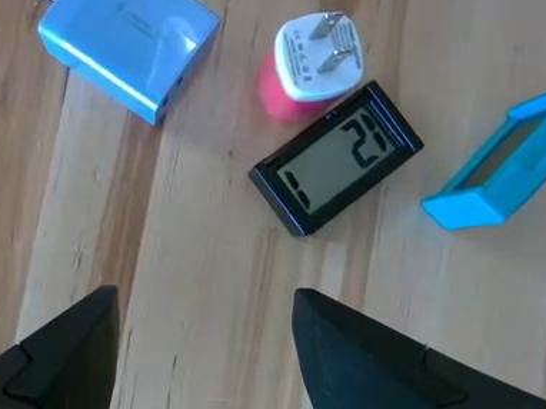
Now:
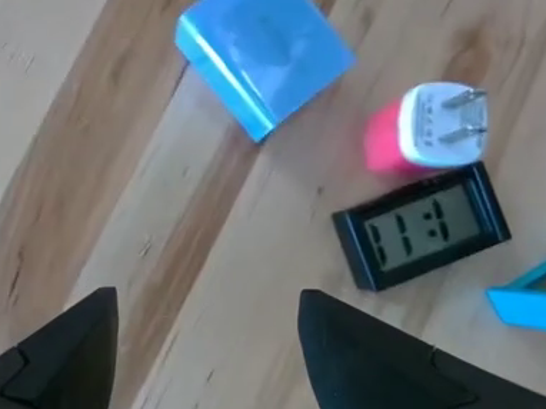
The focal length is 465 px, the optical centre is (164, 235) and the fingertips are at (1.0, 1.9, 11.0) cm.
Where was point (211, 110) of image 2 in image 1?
[103, 108]
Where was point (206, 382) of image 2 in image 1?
[172, 369]
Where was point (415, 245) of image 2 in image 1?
[333, 180]
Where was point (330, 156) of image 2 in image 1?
[232, 116]
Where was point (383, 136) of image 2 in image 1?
[272, 83]
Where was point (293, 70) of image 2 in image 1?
[161, 49]
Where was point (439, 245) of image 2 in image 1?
[357, 173]
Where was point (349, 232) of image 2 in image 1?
[265, 186]
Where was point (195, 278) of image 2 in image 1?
[132, 274]
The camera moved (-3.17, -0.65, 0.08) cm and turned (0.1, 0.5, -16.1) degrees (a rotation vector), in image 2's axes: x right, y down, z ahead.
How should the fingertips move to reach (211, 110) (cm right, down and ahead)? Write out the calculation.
Same point in image 1: (103, 108)
Lens distortion: small
Corrected for the turn = (103, 108) rotated by (-0.1, -0.5, 16.1) degrees = (136, 96)
Disparity in x = 136 - 211 = -75 px
Pixels from centre = 136 - 164 = -28 px
Depth = (focal length * move right - pixels from centre * move ahead) / disparity = (465 * (-3.17) - (-28) * 0.08) / (-75) = (-1474.05 - (-2.24)) / (-75) = -1471.81 / (-75) = 19.6 cm
Right of the camera = (x - centre x) * depth / focal length = (211 - 164) * 19.6 / 465 = 2.0 cm
Down from the camera = (y - centre y) * depth / focal length = (110 - 235) * 19.6 / 465 = -5.3 cm
Offset = (right, down, depth) - fingertips = (2.0, -5.3, 19.6) - (1.0, 1.9, 11.0) = (1.0, -7.2, 8.6) cm
Is that point where the fingertips would close? no
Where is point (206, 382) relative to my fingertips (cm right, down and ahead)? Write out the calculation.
Same point in image 1: (172, 369)
Lens distortion: small
Corrected for the turn = (172, 369) rotated by (-0.1, -0.5, 16.1) degrees = (130, 366)
Disparity in x = 130 - 206 = -76 px
Pixels from centre = 130 - 164 = -34 px
Depth = (focal length * move right - pixels from centre * move ahead) / disparity = (465 * (-3.17) - (-34) * 0.08) / (-76) = (-1474.05 - (-2.72)) / (-76) = -1471.33 / (-76) = 19.4 cm
Right of the camera = (x - centre x) * depth / focal length = (206 - 164) * 19.4 / 465 = 1.8 cm
Down from the camera = (y - centre y) * depth / focal length = (382 - 235) * 19.4 / 465 = 6.1 cm
Offset = (right, down, depth) - fingertips = (1.8, 6.1, 19.4) - (1.0, 1.9, 11.0) = (0.8, 4.2, 8.4) cm
Is that point where the fingertips would close? no
